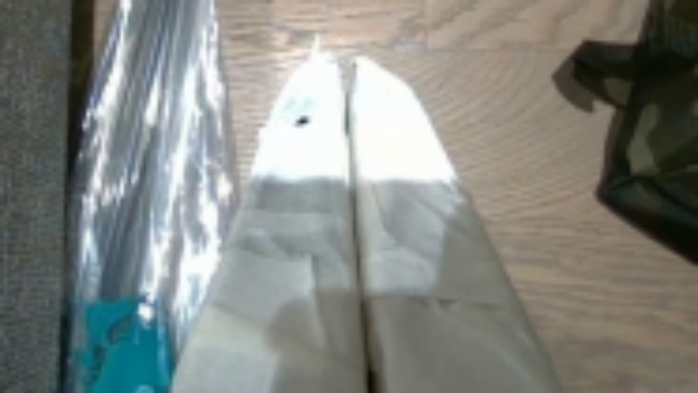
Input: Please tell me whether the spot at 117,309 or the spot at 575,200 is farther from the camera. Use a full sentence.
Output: From the camera's viewpoint, the farther of the spot at 117,309 and the spot at 575,200 is the spot at 575,200.
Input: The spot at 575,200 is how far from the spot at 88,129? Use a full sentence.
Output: The Euclidean distance from the spot at 88,129 to the spot at 575,200 measures 37.6 centimeters.
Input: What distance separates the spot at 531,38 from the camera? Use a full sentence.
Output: Relative to the camera, the spot at 531,38 sits at a depth of 66.7 centimeters.
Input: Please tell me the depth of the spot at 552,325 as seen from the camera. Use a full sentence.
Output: The spot at 552,325 sits 65.5 centimeters from the camera.
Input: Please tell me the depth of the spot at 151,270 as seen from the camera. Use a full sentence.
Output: The camera sees the spot at 151,270 at a depth of 54.5 centimeters.
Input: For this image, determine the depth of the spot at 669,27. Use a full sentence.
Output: Measured from the camera, the spot at 669,27 is 60.4 centimeters away.
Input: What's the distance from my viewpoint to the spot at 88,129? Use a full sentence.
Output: The spot at 88,129 lies at roughly 59.3 centimeters from the camera.
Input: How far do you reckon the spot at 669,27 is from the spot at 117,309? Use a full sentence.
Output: The spot at 669,27 and the spot at 117,309 sit about 43.2 centimeters from each other.
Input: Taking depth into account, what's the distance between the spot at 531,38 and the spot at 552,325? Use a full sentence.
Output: The Euclidean distance from the spot at 531,38 to the spot at 552,325 measures 22.3 centimeters.
